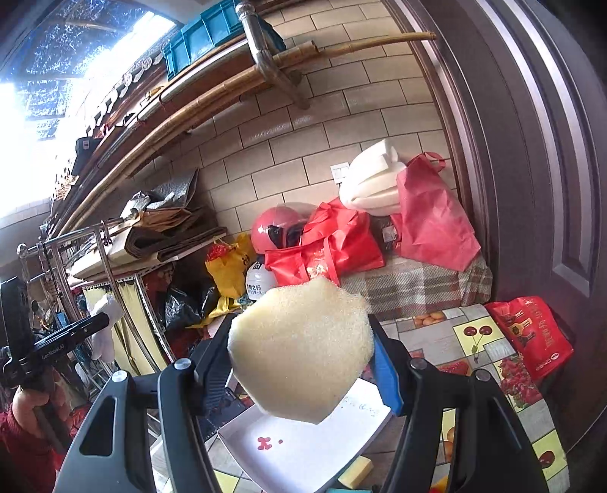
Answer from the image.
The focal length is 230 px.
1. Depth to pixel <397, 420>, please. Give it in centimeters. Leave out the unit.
34.7
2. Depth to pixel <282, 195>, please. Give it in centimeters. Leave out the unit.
109.0
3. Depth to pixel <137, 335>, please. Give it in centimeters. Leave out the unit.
80.1
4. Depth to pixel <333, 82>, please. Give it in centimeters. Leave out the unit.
84.9
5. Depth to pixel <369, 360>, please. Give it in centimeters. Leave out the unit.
9.9
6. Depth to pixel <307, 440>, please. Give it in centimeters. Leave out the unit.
35.9
